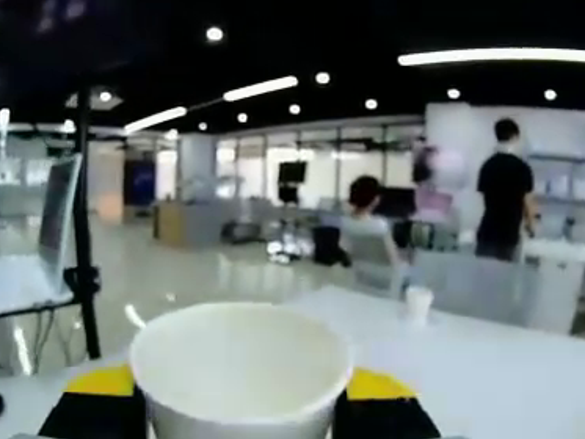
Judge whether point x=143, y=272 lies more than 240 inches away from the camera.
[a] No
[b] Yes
[a] No
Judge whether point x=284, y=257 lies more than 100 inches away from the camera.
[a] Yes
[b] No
[a] Yes
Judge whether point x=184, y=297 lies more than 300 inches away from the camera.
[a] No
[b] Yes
[a] No
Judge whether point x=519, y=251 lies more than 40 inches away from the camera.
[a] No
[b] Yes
[b] Yes
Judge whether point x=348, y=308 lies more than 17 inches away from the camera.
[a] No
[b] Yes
[b] Yes
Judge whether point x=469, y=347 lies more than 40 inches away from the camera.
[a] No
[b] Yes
[a] No
